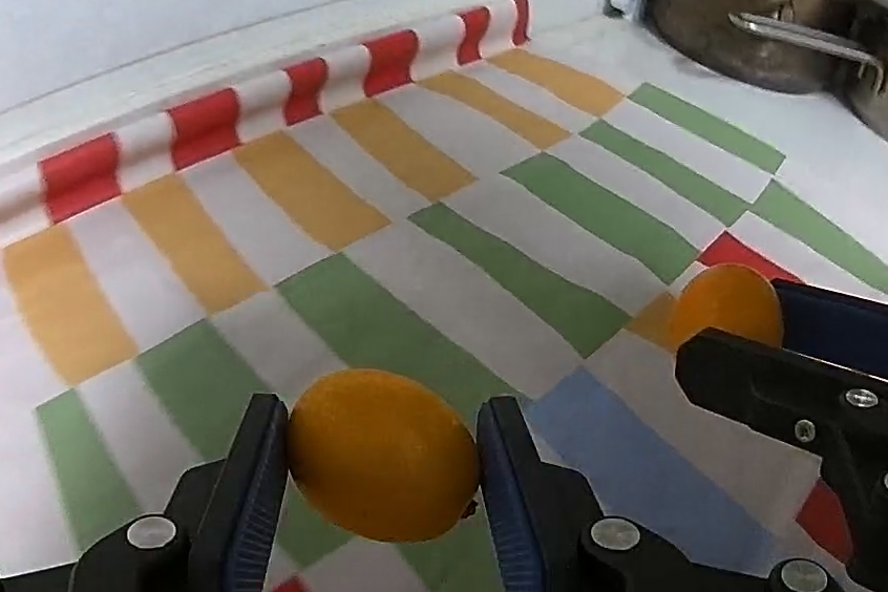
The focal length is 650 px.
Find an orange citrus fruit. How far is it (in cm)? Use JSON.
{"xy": [380, 457], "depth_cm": 10.5}
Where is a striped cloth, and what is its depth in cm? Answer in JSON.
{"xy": [503, 225], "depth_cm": 32.1}
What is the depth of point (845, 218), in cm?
32.1
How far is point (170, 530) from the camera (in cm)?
7.5
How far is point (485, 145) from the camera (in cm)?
37.6
